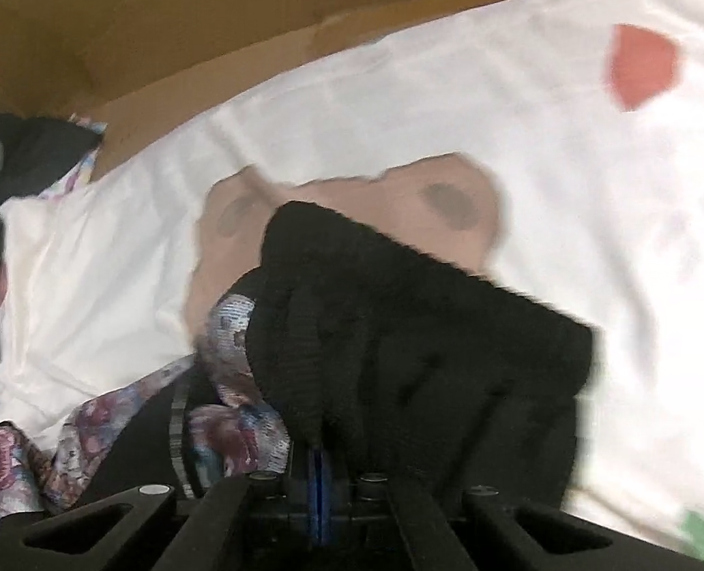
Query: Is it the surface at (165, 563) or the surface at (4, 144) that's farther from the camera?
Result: the surface at (4, 144)
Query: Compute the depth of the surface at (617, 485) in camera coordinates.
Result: 7.3 in
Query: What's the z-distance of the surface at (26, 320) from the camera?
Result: 15.1 in
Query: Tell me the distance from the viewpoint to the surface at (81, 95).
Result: 21.1 in
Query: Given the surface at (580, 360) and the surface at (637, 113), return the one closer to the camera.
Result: the surface at (580, 360)
